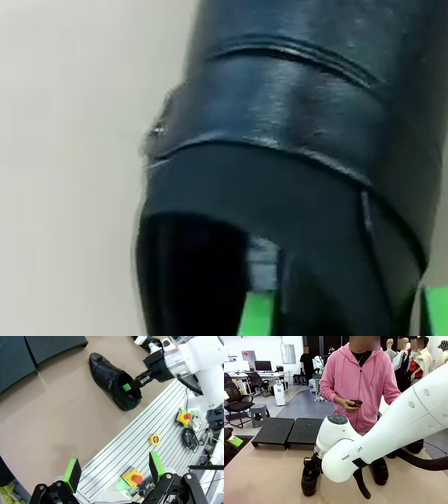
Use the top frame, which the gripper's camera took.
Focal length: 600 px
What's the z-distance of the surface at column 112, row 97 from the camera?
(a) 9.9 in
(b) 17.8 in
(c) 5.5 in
(a)
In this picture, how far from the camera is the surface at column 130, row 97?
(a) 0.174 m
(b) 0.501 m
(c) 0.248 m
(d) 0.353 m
(c)
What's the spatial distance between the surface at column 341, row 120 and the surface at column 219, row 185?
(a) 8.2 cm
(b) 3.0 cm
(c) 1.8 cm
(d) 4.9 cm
(b)
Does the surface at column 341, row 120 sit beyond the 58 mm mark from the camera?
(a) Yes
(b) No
(a)
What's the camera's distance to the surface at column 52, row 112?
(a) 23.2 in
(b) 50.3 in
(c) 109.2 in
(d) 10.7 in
(d)
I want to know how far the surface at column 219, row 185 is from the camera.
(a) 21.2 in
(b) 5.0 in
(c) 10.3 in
(b)
